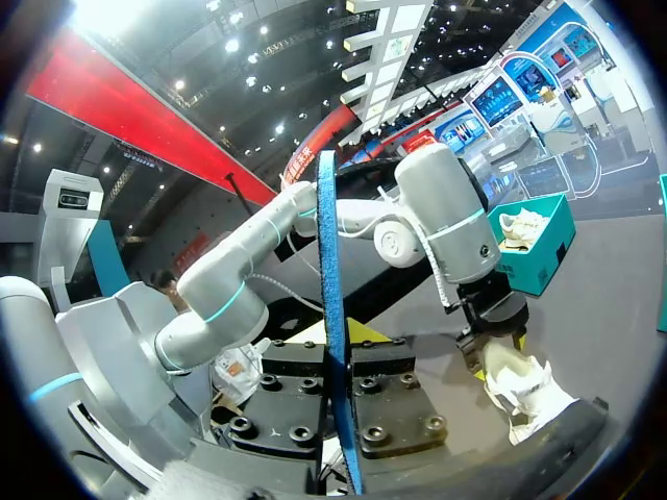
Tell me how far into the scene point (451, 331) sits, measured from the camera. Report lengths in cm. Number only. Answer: 55.5
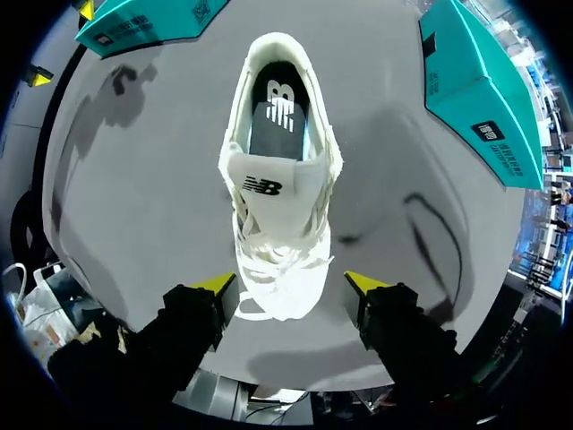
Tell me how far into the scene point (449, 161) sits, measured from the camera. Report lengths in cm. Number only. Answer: 23.5
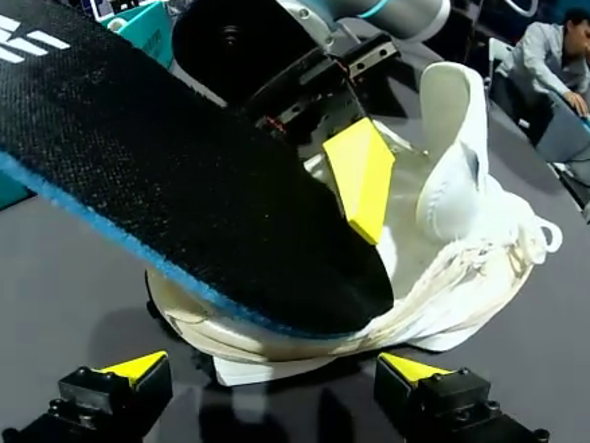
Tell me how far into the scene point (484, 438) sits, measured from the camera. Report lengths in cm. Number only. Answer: 4.4
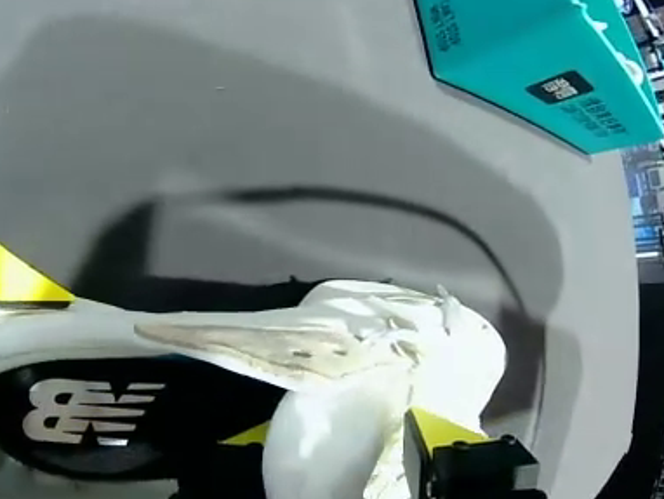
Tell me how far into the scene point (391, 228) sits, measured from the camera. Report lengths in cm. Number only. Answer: 23.8
